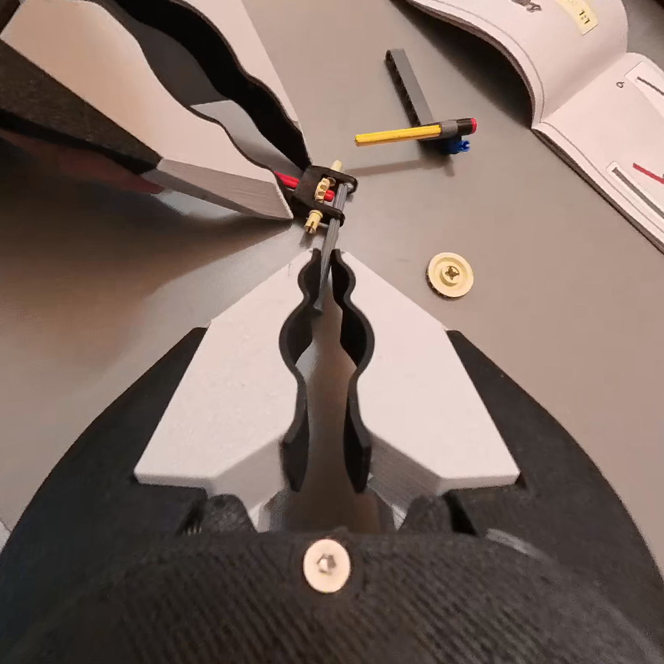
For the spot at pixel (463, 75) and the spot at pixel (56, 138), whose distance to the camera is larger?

The spot at pixel (463, 75).

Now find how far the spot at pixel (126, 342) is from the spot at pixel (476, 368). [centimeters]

11.9cm.

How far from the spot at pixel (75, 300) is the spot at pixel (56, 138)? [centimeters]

6.9cm.

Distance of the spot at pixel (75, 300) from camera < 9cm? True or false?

False.

